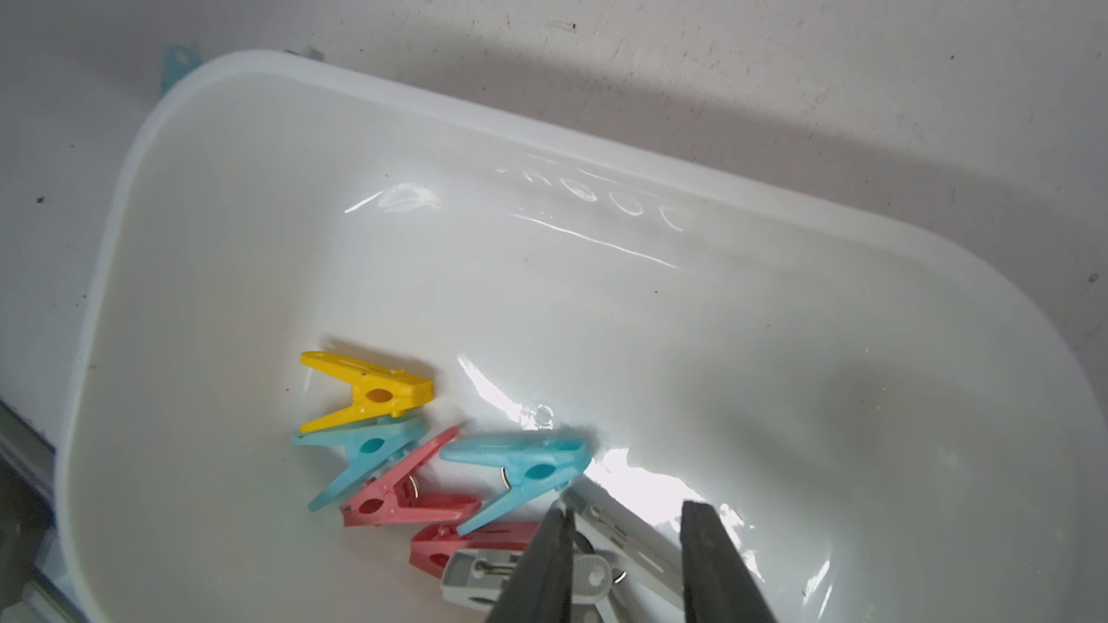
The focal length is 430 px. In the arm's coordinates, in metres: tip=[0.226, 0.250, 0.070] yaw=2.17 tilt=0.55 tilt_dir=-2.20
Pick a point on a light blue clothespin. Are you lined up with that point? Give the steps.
Light blue clothespin: pixel (541, 463)
Where the gripper would land: (636, 433)
Error right in the picture ≈ -0.034 m
Error up in the picture ≈ -0.011 m
Picture right, in the arm's axes = (cos(yaw), sin(yaw)) = (cos(2.17), sin(2.17)) = (-0.564, 0.826)
Picture up, in the arm's axes = (-sin(yaw), cos(yaw)) = (-0.826, -0.564)
Move = error right * picture right + error up * picture up = -0.034 * (-0.564, 0.826) + (-0.011) * (-0.826, -0.564) = (0.028, -0.022) m
Goal = tip + move = (0.226, 0.250) + (0.028, -0.022) = (0.254, 0.228) m
Length of the move = sqrt(0.028^2 + (-0.022)^2) = 0.036 m
Lined up (within 0.02 m)? 0.036 >= 0.02, so no
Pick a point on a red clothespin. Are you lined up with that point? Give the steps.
Red clothespin: pixel (388, 500)
Where the gripper would land: (636, 433)
Error right in the picture ≈ -0.095 m
Error up in the picture ≈ -0.028 m
Picture right, in the arm's axes = (cos(yaw), sin(yaw)) = (cos(2.17), sin(2.17)) = (-0.564, 0.826)
Picture up, in the arm's axes = (-sin(yaw), cos(yaw)) = (-0.826, -0.564)
Move = error right * picture right + error up * picture up = -0.095 * (-0.564, 0.826) + (-0.028) * (-0.826, -0.564) = (0.077, -0.063) m
Goal = tip + move = (0.226, 0.250) + (0.077, -0.063) = (0.303, 0.187) m
Length of the move = sqrt(0.077^2 + (-0.063)^2) = 0.099 m
Lined up (within 0.02 m)? 0.099 >= 0.02, so no
